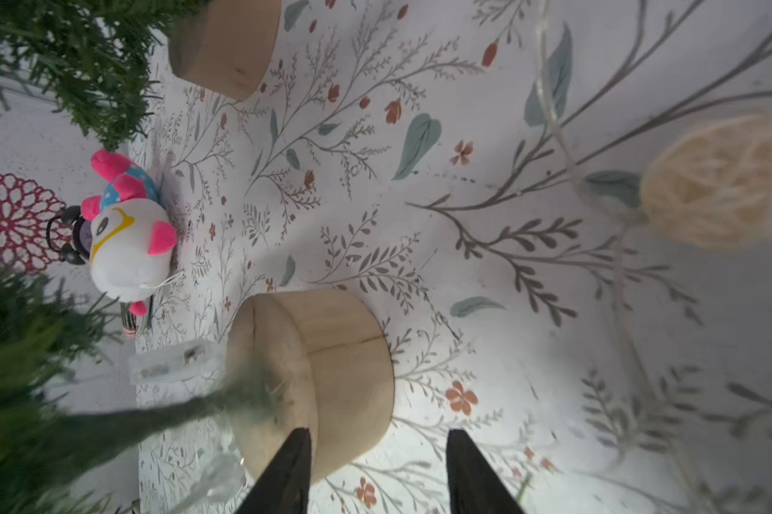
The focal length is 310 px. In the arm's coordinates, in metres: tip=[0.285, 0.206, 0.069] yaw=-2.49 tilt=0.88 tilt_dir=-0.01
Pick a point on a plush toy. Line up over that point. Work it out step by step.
Plush toy: pixel (133, 232)
Spot straight below the gripper: (472, 398)
Error right in the image: about -0.388 m
Error up in the image: about 0.098 m
Image right, in the arm's axes = (cos(yaw), sin(yaw)) = (cos(-2.49), sin(-2.49)) = (-0.795, -0.606)
Image up, in the arm's axes = (-sin(yaw), cos(yaw)) = (0.606, -0.795)
Move = error right * image right + error up * image up = -0.388 * (-0.795, -0.606) + 0.098 * (0.606, -0.795) = (0.368, 0.157) m
Target = tip + move = (0.285, 0.206) + (0.368, 0.157) = (0.653, 0.363) m
Distance to move = sqrt(0.368^2 + 0.157^2) = 0.400 m
Lined up already (within 0.02 m)? 0.400 >= 0.02, so no
